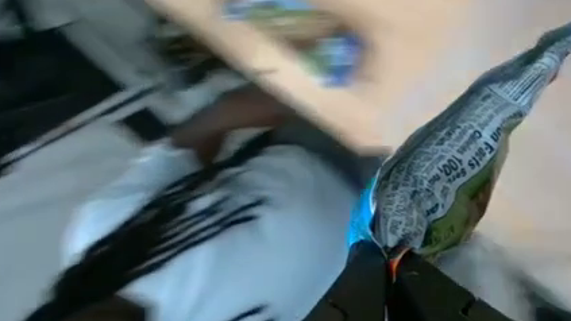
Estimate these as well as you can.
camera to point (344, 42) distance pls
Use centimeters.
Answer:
29.6 centimetres
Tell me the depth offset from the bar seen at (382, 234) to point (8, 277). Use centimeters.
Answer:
176.8 centimetres
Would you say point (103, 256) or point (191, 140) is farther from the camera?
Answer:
Point (191, 140)
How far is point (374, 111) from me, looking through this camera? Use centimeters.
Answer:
33.0 centimetres
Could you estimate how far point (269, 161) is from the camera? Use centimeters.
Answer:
79.9 centimetres
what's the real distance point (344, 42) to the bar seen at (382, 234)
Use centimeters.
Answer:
22.0 centimetres
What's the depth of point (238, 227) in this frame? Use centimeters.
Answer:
70.6 centimetres
